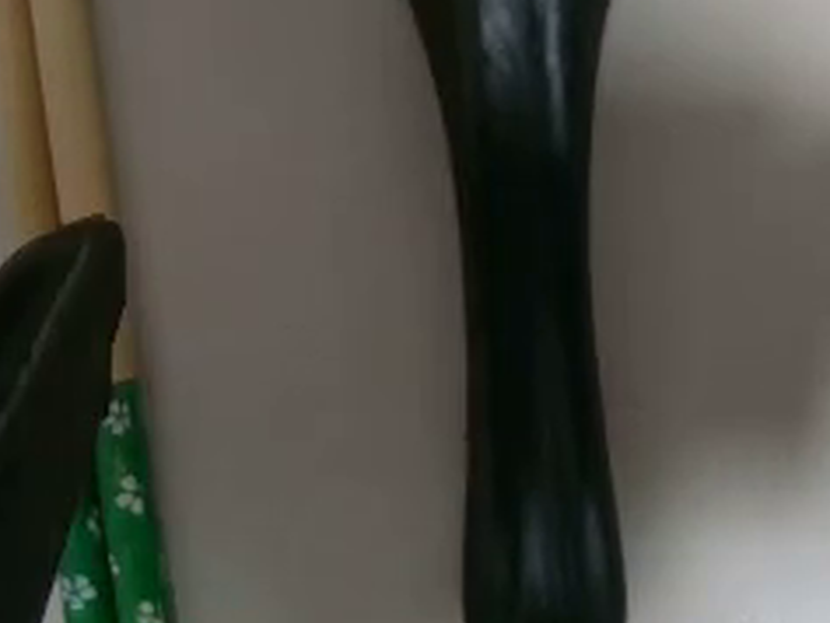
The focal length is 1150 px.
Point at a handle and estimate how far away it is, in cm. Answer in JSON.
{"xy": [520, 99], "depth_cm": 14.0}
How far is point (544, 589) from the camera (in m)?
0.148
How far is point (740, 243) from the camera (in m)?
0.158
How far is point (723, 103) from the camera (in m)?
0.157
